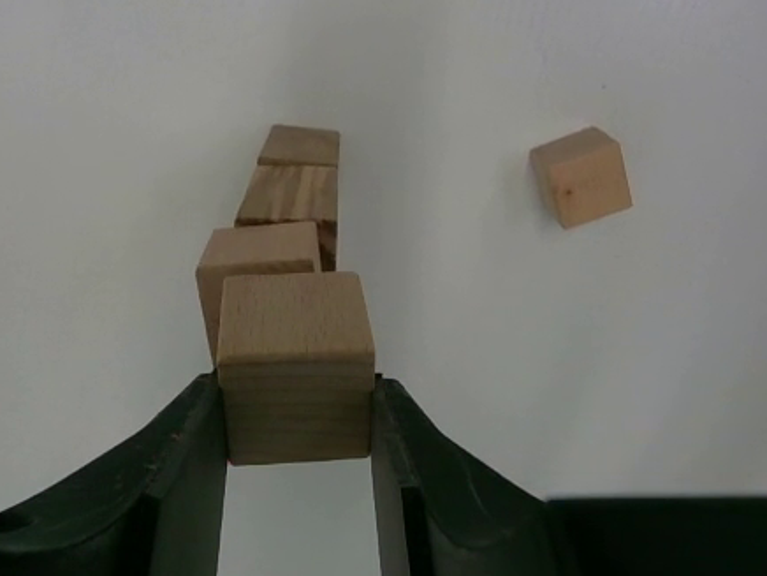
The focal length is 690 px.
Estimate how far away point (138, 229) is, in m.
0.324
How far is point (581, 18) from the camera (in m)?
0.280
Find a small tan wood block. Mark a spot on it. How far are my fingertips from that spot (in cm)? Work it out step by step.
Where the fingertips would meet: pixel (300, 389), depth ≈ 14.9 cm
Small tan wood block: pixel (581, 171), depth ≈ 27.8 cm
Ahead = object depth - fingertip depth = 27.8 - 14.9 = 12.9 cm
Right of the fingertips ≈ 10.8 cm
Down from the fingertips ≈ -7.2 cm
Distance = √(ahead² + right² + down²) = √(12.9² + 10.8² + (-7.2)²) = 18.3 cm
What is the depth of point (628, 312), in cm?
33.8
